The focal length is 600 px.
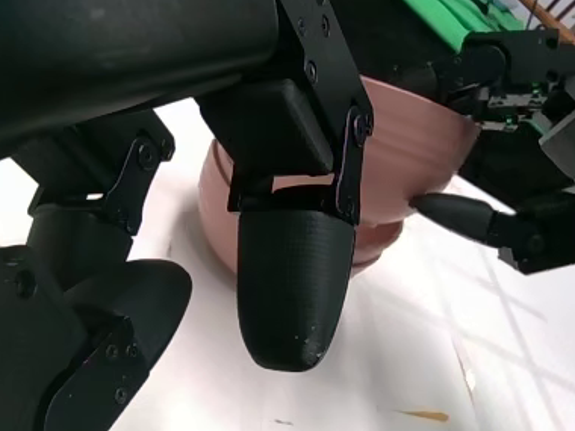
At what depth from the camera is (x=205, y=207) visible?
1.082ft

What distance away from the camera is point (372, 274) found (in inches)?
17.29

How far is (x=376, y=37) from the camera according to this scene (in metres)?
0.966

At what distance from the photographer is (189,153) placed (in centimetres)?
40.9

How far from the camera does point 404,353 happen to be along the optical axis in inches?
15.43

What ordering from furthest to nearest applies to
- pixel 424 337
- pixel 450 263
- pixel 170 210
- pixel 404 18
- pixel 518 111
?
pixel 404 18 → pixel 450 263 → pixel 424 337 → pixel 170 210 → pixel 518 111

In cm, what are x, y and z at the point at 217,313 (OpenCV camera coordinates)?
(-3.7, 5.2, 31.6)

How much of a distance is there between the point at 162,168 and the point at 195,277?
0.289ft

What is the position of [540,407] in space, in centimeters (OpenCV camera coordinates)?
(18.9, 14.3, 44.5)

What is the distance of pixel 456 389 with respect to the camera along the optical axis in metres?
0.396

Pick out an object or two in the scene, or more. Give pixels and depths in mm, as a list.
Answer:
- pink bowl (403,159): 275 mm

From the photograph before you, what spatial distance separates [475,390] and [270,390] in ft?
0.592

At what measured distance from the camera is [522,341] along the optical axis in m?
0.507

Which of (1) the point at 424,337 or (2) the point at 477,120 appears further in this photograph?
(1) the point at 424,337

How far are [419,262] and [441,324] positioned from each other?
0.223 feet

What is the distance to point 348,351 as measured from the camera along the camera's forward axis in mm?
359

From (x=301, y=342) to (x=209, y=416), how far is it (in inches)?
6.26

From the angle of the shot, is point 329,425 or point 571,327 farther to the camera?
point 571,327
